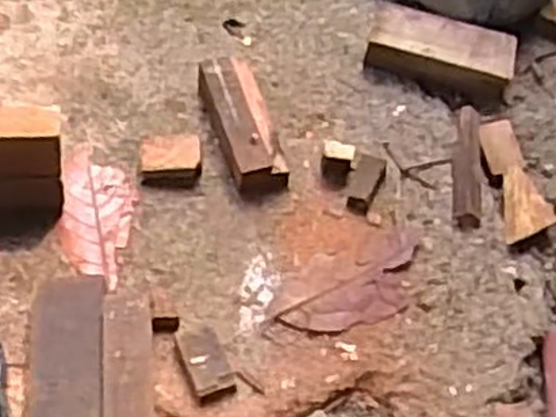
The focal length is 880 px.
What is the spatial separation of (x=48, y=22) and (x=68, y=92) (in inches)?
4.12

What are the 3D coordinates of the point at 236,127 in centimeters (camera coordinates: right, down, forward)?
(-4.1, -7.8, 85.8)

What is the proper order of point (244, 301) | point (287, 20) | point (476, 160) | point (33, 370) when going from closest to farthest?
point (33, 370) → point (244, 301) → point (476, 160) → point (287, 20)

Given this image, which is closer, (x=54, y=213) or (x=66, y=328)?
(x=66, y=328)

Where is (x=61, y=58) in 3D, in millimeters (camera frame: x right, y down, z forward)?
(-234, -161, 943)

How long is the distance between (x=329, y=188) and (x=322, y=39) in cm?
20.0

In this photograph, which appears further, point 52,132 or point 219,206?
point 219,206

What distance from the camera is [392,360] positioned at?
2.600ft

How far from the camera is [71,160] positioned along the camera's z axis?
34.21 inches

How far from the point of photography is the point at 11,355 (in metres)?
0.762

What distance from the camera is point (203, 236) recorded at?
33.30 inches

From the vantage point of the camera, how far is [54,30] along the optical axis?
96.3cm

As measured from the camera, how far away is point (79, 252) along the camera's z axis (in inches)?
32.25

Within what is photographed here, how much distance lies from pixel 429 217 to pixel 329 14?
0.918 feet

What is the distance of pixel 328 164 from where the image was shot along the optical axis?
893mm

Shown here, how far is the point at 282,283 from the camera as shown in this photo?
32.34 inches

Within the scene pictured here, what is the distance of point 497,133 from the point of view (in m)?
0.928

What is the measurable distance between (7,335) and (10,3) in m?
0.406

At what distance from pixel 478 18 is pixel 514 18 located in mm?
38

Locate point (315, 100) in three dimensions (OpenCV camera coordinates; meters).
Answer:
(0.040, -0.114, 0.945)

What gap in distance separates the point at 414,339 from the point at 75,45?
1.567 feet

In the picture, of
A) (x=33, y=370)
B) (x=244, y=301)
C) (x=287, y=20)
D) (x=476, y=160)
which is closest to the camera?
(x=33, y=370)
